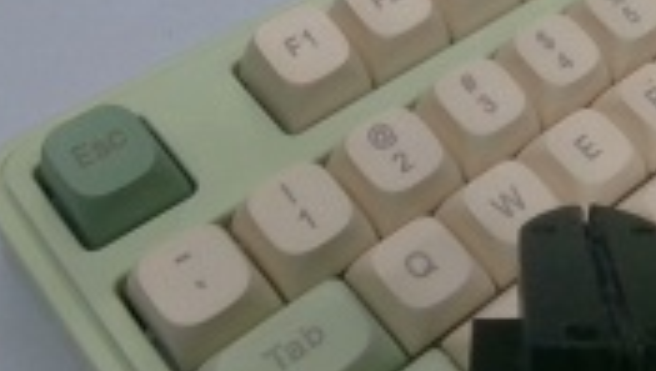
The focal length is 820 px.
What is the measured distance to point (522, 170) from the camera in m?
0.137

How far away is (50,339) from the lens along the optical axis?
16.4 centimetres

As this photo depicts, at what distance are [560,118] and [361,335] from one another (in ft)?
0.188

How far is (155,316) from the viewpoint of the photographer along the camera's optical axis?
12.7 centimetres

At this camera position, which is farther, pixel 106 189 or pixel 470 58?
pixel 470 58

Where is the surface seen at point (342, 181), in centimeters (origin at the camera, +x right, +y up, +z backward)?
(0.3, 0.1, -14.1)

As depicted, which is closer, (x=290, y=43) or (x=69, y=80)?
(x=290, y=43)

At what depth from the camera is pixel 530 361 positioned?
0.074 metres

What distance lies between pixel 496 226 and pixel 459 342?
0.068 ft

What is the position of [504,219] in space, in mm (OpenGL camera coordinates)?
(29, -5, -132)

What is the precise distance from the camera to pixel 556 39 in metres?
0.149

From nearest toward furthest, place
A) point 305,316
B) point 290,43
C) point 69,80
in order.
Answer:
point 305,316 → point 290,43 → point 69,80

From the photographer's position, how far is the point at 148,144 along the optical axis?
0.140 meters

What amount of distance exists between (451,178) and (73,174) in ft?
0.196

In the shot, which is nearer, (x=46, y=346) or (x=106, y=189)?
(x=106, y=189)

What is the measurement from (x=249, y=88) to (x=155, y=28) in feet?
0.204

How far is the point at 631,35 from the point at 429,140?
0.047 m

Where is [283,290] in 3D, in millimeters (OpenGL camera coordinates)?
(-7, -17, -133)

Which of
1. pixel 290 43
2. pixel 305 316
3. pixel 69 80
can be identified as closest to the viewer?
pixel 305 316

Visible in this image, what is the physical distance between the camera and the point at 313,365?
0.395 feet

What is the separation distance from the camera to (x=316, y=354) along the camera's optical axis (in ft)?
0.398

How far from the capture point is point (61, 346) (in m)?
0.163
